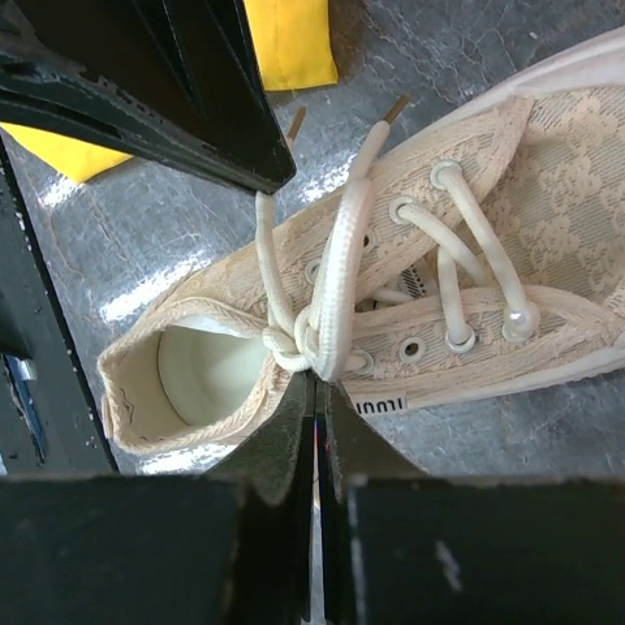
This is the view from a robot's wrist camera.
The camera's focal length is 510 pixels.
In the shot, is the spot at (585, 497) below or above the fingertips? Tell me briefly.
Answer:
In the shot, the spot at (585, 497) is below the fingertips.
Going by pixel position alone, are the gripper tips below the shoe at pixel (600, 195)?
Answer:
Yes.
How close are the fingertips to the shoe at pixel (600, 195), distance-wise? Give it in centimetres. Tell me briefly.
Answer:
Looks like 9.7cm.
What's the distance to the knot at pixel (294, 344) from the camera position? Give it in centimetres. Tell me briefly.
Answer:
The knot at pixel (294, 344) sits about 14.1cm away.
